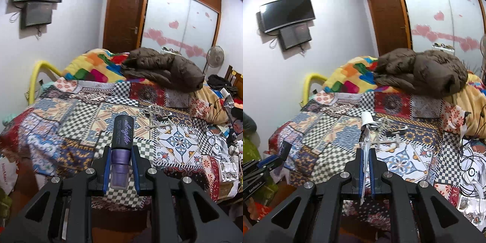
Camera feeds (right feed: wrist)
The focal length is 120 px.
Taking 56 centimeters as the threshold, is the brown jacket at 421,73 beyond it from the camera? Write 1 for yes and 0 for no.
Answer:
0
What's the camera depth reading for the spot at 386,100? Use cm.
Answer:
The depth is 59.6 centimeters.
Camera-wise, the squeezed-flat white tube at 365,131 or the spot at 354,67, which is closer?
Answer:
The squeezed-flat white tube at 365,131 is closest.
